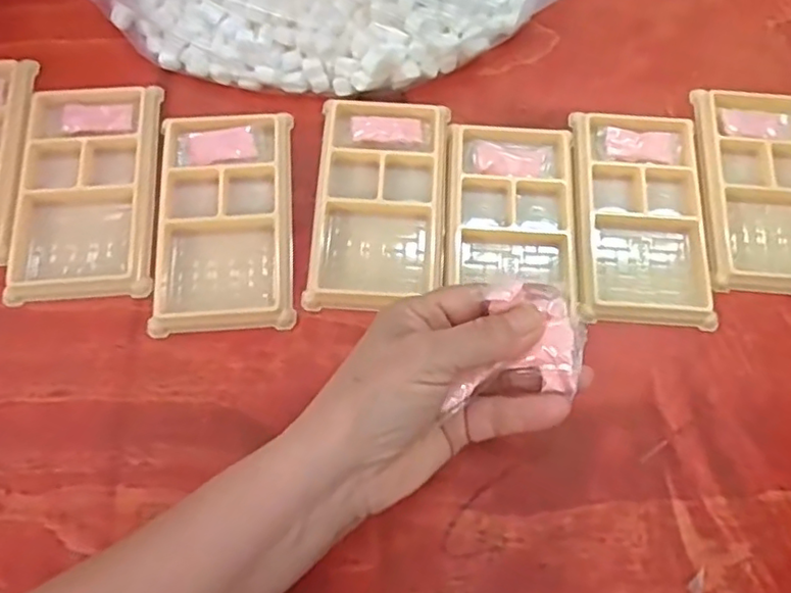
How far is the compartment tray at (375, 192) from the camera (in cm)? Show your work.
Edge pixels: (384, 102), (371, 311)
Actual size ≈ 12.7 cm
Size in the image = sqrt((384 - 371)^2 + (311 - 102)^2) = 209 px
Focal length ≈ 630 px
Distance from the camera = focal length * actual size / size in the image = 630 * 12.7 / 209 = 38.3 cm
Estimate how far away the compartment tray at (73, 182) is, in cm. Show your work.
Edge pixels: (89, 89), (77, 299)
Actual size ≈ 12.6 cm
Size in the image = sqrt((89 - 77)^2 + (299 - 89)^2) = 210 px
Distance from the camera = focal length * actual size / size in the image = 630 * 12.6 / 210 = 37.8 cm
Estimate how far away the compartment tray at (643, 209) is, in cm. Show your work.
Edge pixels: (636, 115), (648, 324)
Actual size ≈ 12.9 cm
Size in the image = sqrt((648 - 636)^2 + (324 - 115)^2) = 209 px
Distance from the camera = focal length * actual size / size in the image = 630 * 12.9 / 209 = 38.9 cm
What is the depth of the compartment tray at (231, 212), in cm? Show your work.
Edge pixels: (221, 116), (221, 330)
Actual size ≈ 12.7 cm
Size in the image = 330 - 116 = 214 px
Distance from the camera = focal length * actual size / size in the image = 630 * 12.7 / 214 = 37.4 cm
